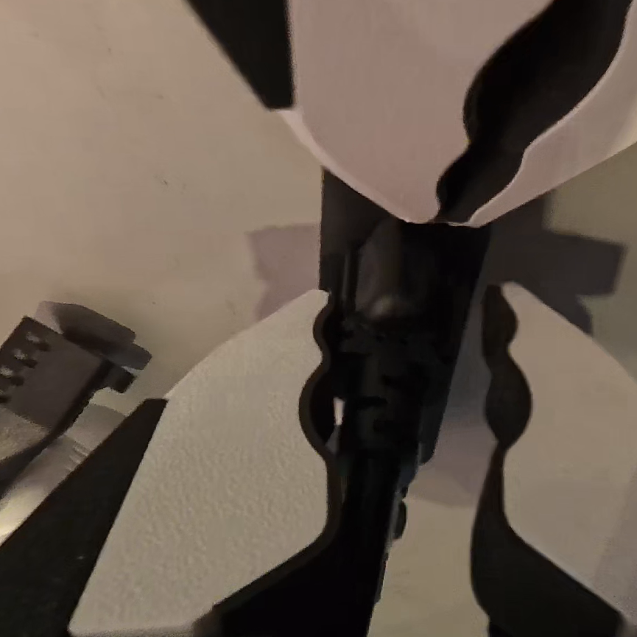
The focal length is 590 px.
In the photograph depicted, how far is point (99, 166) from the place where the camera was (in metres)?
0.17

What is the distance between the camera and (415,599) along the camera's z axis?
305 mm

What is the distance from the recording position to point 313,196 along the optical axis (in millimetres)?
160

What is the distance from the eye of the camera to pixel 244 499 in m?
0.08

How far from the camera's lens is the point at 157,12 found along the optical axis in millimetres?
138

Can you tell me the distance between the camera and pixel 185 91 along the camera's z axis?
149mm

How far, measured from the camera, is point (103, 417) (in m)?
0.24
